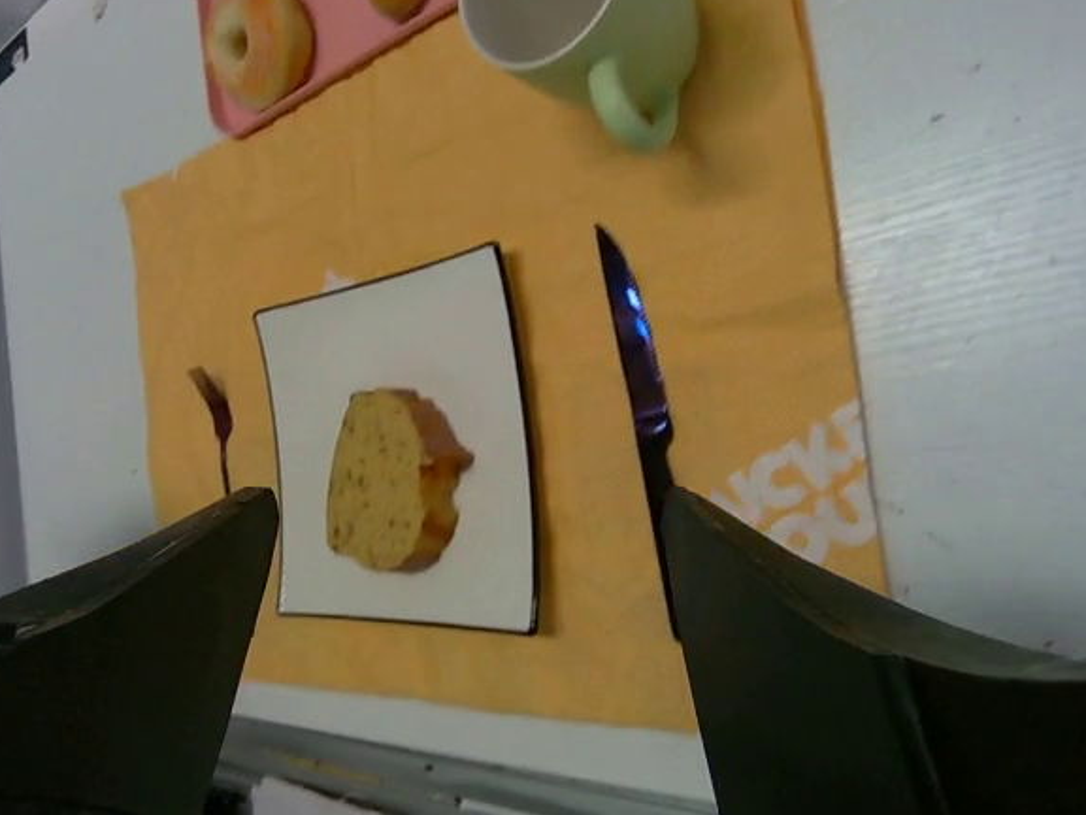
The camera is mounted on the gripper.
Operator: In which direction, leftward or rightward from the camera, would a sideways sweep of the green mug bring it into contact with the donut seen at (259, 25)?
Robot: Leftward
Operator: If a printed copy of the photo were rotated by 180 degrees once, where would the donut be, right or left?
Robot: Right
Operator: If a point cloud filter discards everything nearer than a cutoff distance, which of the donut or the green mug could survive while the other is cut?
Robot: The donut
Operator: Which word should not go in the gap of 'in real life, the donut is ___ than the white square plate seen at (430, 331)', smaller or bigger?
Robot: Bigger
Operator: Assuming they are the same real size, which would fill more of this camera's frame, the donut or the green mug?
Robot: The green mug
